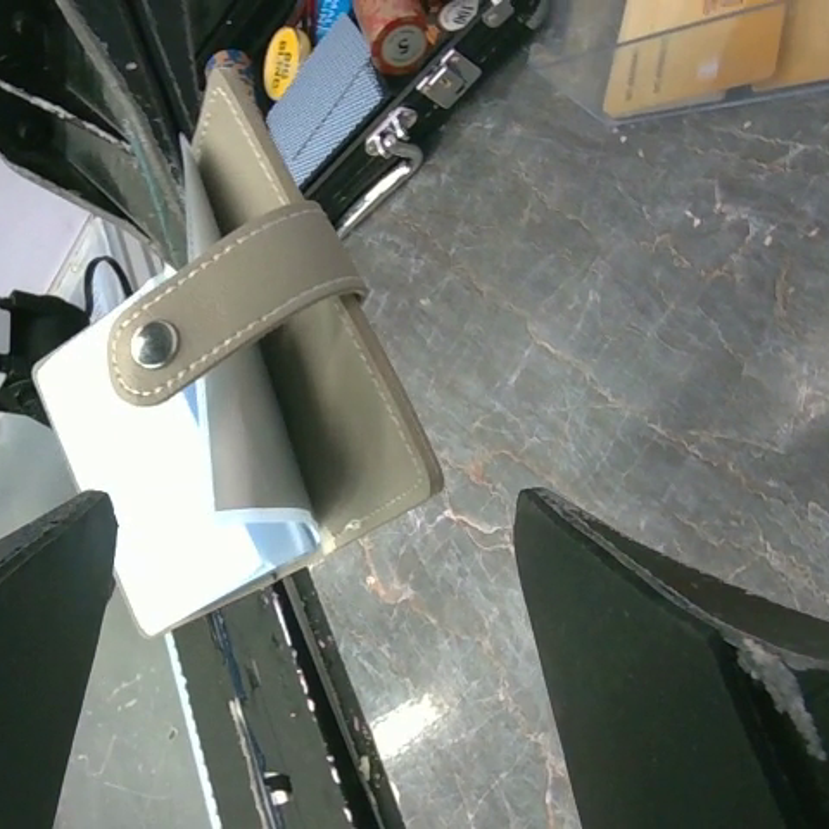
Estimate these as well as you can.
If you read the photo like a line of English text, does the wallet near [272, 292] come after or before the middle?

before

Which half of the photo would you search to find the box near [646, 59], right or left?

right

